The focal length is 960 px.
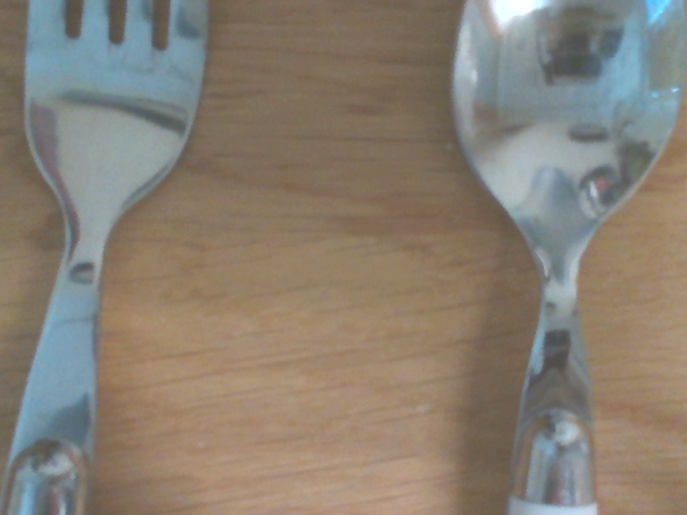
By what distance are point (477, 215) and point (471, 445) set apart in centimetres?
3.7

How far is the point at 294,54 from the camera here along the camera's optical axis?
0.154 m

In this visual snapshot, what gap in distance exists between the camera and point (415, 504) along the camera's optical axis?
5.99 inches

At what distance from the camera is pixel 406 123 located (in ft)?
0.505

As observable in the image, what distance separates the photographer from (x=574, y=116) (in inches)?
5.58

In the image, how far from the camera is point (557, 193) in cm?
14.4

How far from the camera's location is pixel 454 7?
155 mm

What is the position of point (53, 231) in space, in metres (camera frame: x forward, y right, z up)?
(0.152, -0.046, 0.004)

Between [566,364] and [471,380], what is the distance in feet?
0.055

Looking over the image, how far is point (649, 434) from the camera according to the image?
153mm

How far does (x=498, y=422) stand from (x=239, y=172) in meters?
0.057

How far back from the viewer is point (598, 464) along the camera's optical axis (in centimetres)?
15.3

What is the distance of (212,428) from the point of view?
0.498ft

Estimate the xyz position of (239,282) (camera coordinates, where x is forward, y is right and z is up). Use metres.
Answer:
(0.153, -0.017, -0.004)

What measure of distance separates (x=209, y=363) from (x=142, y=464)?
0.019 m

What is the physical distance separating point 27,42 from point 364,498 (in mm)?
88

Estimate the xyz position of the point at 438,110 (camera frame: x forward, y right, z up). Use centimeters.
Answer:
(15.4, 1.5, 2.3)

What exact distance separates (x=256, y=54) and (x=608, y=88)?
0.054 metres
